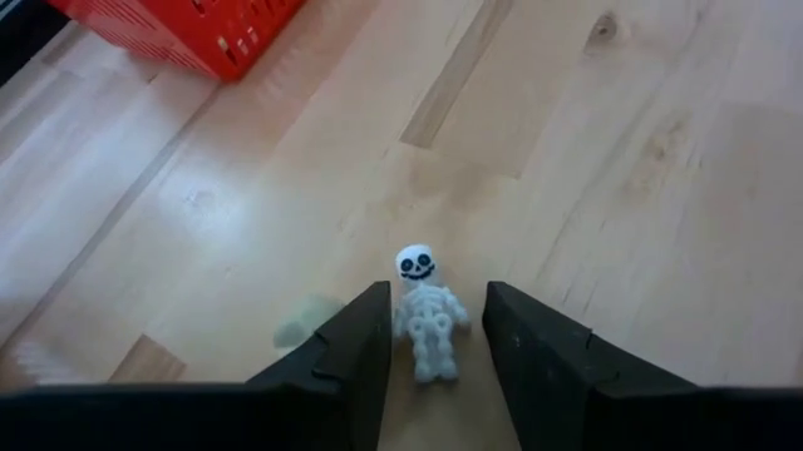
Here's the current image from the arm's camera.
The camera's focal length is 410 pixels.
Q1. Hey, is the tiny white skeleton trinket within 3.2 cm of your fingertips right now? Yes or no?
A1. Yes.

